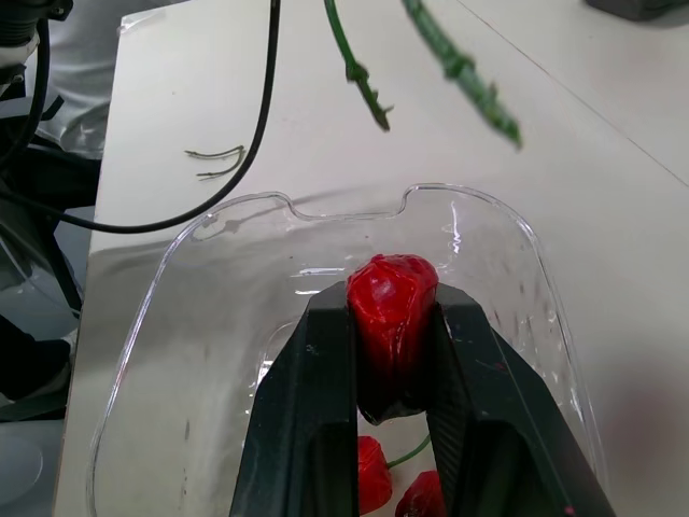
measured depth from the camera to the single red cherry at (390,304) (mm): 73
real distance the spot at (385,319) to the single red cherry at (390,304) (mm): 3
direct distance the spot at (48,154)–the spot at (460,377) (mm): 1051
